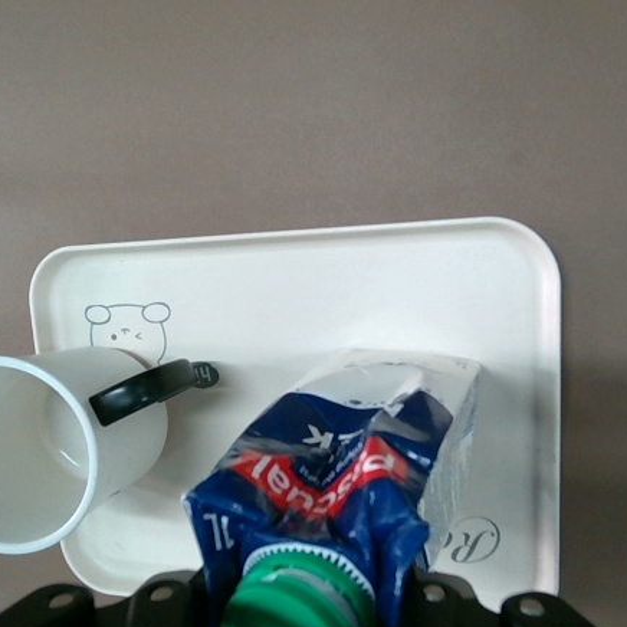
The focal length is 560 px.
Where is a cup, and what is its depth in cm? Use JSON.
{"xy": [20, 442], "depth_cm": 32.0}
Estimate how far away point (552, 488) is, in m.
0.284
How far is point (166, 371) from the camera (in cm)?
27.7
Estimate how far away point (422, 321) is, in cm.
29.2
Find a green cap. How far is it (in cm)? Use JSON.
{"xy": [298, 614], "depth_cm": 10.7}
